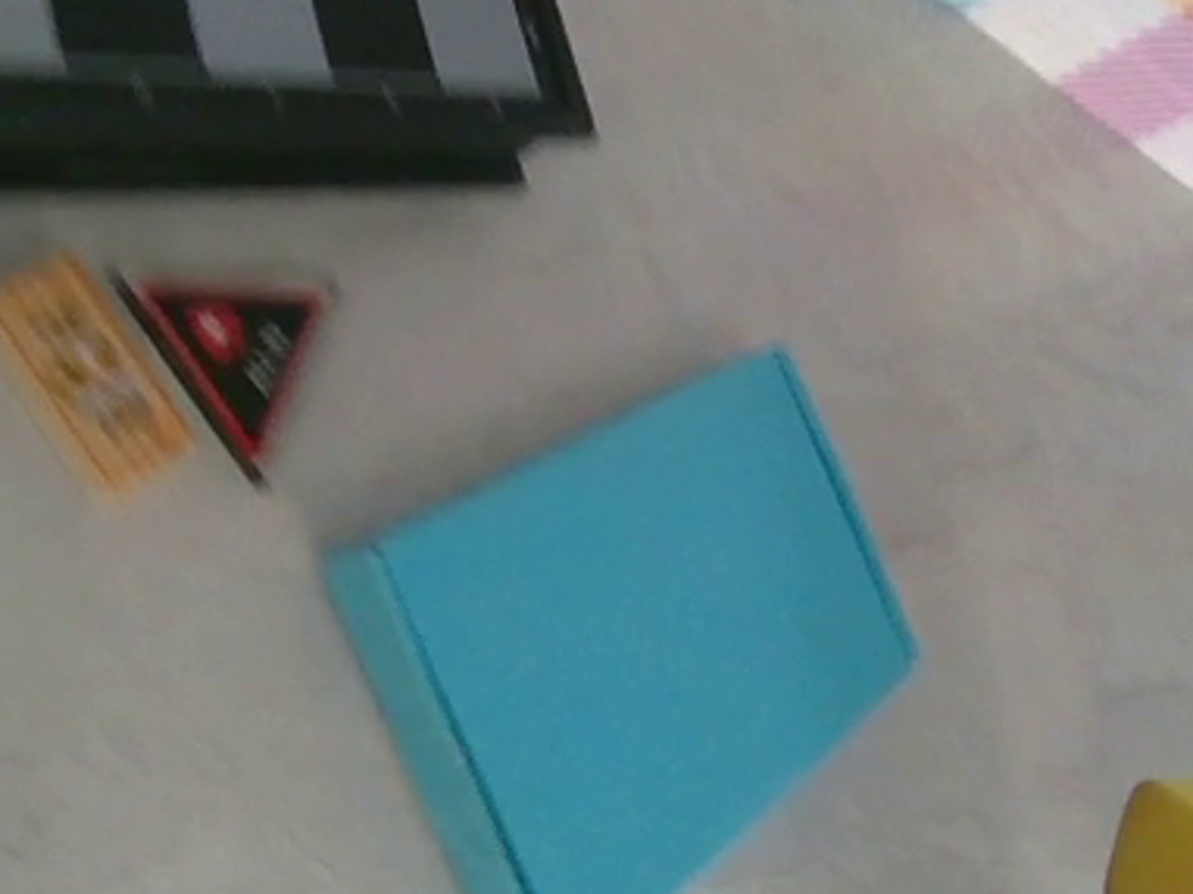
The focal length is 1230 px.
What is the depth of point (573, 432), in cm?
42.2
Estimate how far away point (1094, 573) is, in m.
0.596
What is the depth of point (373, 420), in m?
0.376
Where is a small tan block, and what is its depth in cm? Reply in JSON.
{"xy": [85, 373], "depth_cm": 31.1}
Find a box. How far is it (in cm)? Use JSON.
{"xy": [629, 651], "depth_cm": 36.9}
